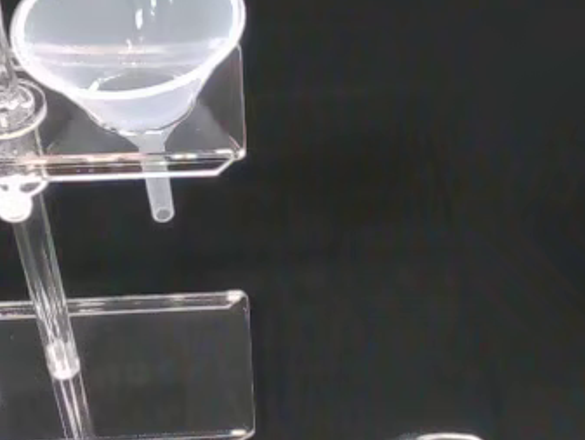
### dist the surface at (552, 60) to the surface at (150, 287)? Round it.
35 cm.

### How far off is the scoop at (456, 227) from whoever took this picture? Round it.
Not visible.

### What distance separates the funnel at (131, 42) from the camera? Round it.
43 cm.

